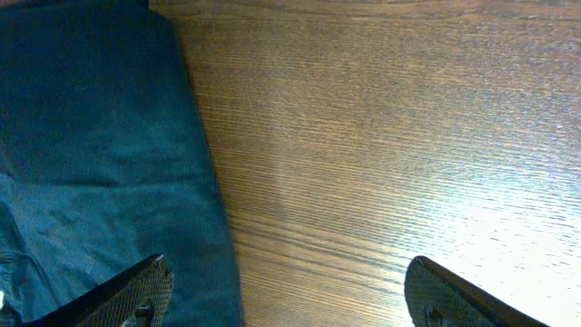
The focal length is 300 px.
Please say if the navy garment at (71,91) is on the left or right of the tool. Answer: It's left for the navy garment at (71,91).
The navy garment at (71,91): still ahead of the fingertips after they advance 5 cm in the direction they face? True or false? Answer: true
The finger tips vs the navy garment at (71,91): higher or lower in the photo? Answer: In the photo, the finger tips appear lower than the navy garment at (71,91).
